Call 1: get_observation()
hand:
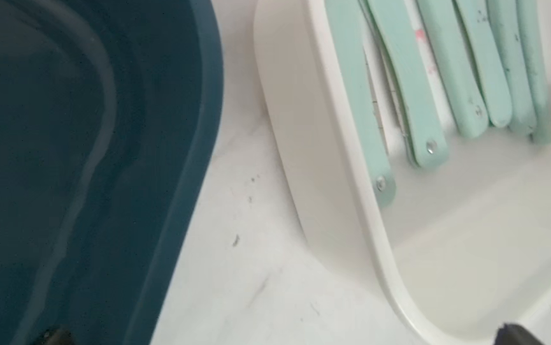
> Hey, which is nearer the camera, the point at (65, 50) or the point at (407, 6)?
The point at (65, 50) is the nearer one.
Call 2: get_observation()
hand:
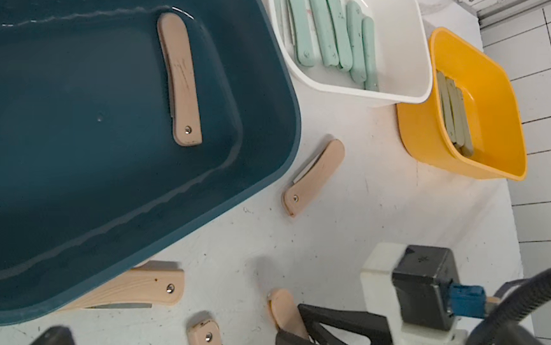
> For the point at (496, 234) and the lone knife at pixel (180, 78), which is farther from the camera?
The point at (496, 234) sits farther back.
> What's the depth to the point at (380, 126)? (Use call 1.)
Looks like 20.2 centimetres.
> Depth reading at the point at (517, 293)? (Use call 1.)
The camera is 17.0 centimetres from the point at (517, 293).
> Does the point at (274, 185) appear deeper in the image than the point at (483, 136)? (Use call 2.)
no
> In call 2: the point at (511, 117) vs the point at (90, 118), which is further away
The point at (511, 117) sits farther back.
